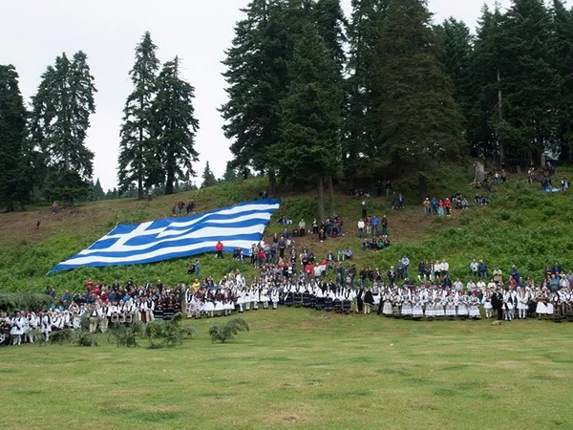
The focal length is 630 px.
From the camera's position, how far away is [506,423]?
30.4ft

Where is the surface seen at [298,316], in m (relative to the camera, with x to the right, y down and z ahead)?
(0.57, 4.84, 30.21)

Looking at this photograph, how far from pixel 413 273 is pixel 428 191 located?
14742 millimetres

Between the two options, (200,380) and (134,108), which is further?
(134,108)

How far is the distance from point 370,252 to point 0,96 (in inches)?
1839

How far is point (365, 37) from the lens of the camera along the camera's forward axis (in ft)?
175

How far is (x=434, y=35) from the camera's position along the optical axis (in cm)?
5057

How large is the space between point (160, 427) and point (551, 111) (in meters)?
53.2

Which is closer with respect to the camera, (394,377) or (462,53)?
(394,377)

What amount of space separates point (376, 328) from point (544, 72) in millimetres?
35985

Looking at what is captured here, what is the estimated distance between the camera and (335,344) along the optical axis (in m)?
21.5

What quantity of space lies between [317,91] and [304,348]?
28703 mm

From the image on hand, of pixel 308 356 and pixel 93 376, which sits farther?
pixel 308 356

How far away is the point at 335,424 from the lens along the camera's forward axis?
936 cm

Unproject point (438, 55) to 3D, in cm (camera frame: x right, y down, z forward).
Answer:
(1243, -1297, 5146)

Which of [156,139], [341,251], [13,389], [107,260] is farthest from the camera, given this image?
[156,139]

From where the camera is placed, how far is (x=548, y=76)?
5419 centimetres

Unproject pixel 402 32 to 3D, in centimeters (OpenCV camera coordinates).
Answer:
(920, -1441, 5005)

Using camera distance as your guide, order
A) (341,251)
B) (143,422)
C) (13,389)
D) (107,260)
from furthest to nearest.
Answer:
(107,260)
(341,251)
(13,389)
(143,422)

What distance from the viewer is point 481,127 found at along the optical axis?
58528 mm

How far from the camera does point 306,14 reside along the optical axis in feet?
176

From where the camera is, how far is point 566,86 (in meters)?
55.8

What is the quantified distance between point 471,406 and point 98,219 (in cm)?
5034
